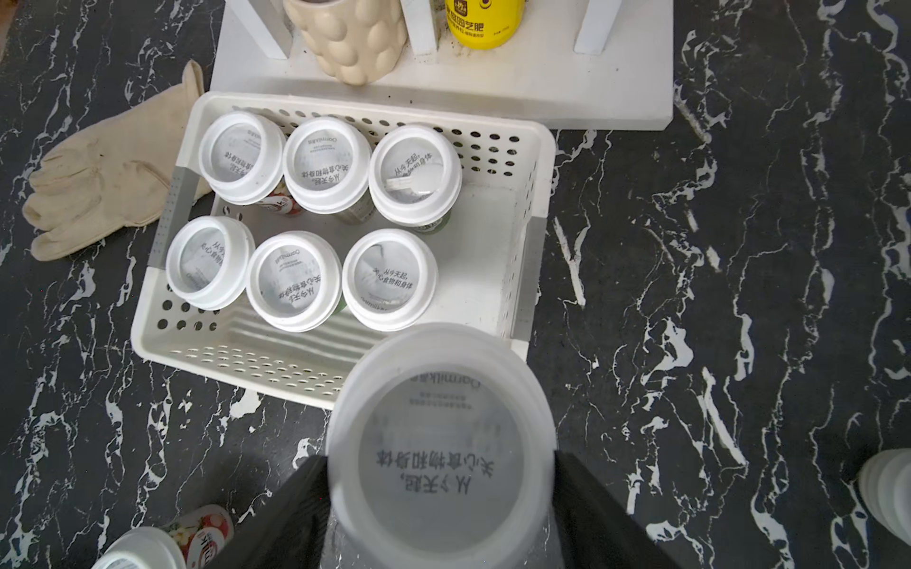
**width of the yogurt jar located at (x=415, y=167) (mm)?**
roughly 70mm

**how far away is the yogurt jar located at (x=415, y=167) from the white perforated basket located at (x=501, y=238)
Use mm.**
Around 103mm, point to point.

